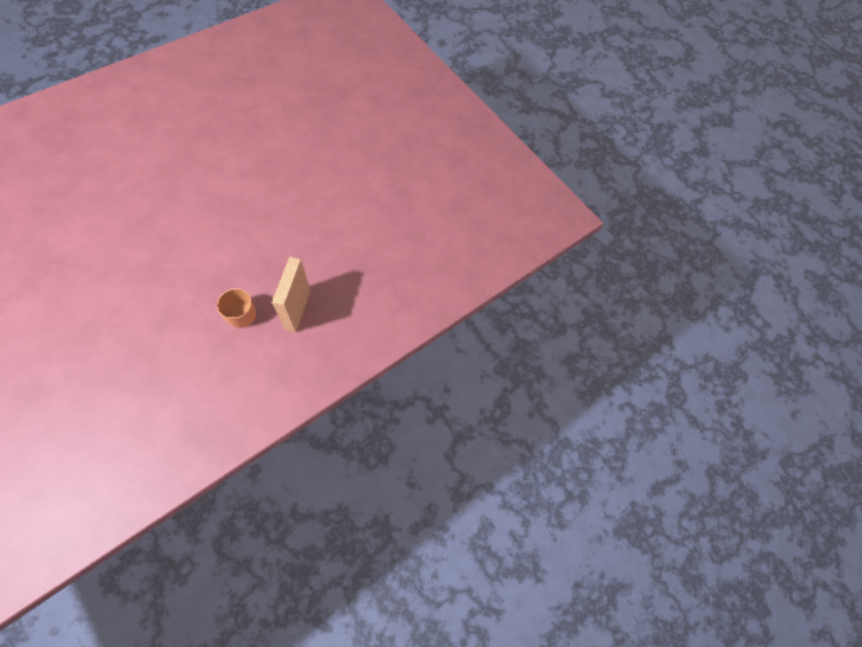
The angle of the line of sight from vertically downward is 24°.
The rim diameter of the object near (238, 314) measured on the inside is 5.4 centimetres.
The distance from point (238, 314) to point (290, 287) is 15.4 centimetres.
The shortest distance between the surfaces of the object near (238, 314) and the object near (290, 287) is 5.5 centimetres.
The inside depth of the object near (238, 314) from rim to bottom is 4.4 centimetres.
